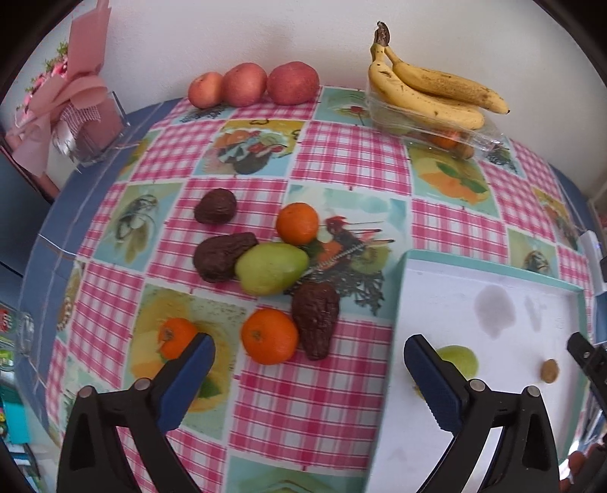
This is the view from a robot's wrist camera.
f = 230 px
Can you measure the dark avocado at (316, 317) to the green pear at (271, 268)? Measure in cm. Say it as you would aloud.
four centimetres
Work out how far the green pear at (271, 268) is from the camera's viewpoint. Measure in cm. Say it as you would aloud.
fifteen centimetres
Can you see whether the white tray at (493, 267) or the green fruit at (459, 358) is farther from the camera?
the white tray
So how far is the green fruit at (459, 358) from the white tray at (493, 267)? Measure in cm. Say it as you would aloud.
nine centimetres
Depth estimate for point (259, 356), please. Measure in cm. Say it as you would aloud.
fourteen centimetres
I'd like the distance from the camera to the dark avocado at (316, 317). Measure in cm. Say it as you would aloud.
fourteen centimetres
I'm wondering how far point (316, 219) is from point (229, 330). Measure in cm. Say it as you would aloud.
eleven centimetres
In this picture, how far from the camera is point (229, 330)? Measure in cm. Say it as you would aloud.
seventeen centimetres
